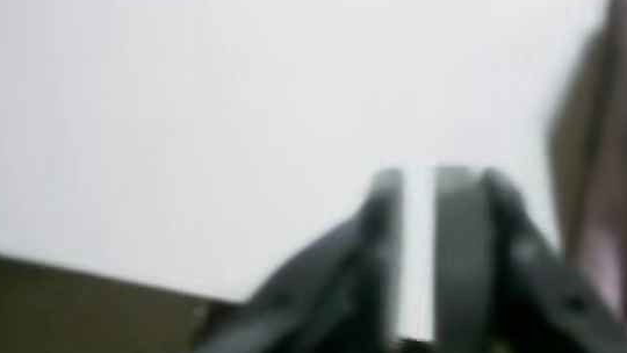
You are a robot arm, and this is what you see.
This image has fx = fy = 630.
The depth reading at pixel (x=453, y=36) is 7.4 inches.
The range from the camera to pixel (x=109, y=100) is 6.6 inches.
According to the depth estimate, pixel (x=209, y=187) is 6.9 inches from the camera.
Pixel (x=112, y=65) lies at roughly 6.5 inches from the camera.
